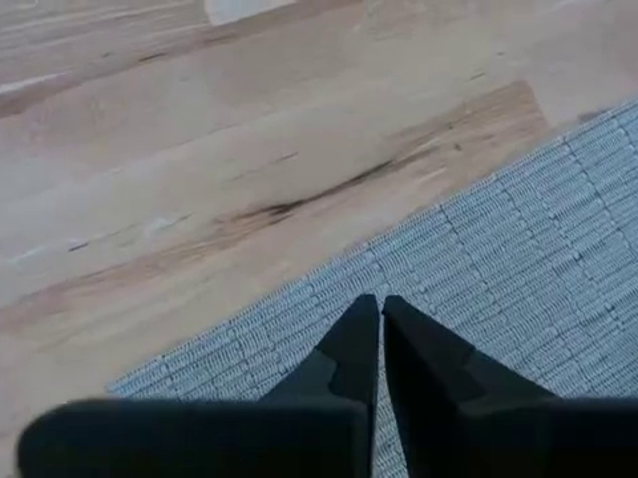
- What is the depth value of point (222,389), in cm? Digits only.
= 14.6
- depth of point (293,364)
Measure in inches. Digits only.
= 5.8
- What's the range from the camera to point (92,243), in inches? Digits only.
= 6.2
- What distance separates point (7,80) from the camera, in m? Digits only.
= 0.172
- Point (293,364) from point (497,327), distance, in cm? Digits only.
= 7.3
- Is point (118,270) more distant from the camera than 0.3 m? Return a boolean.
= false
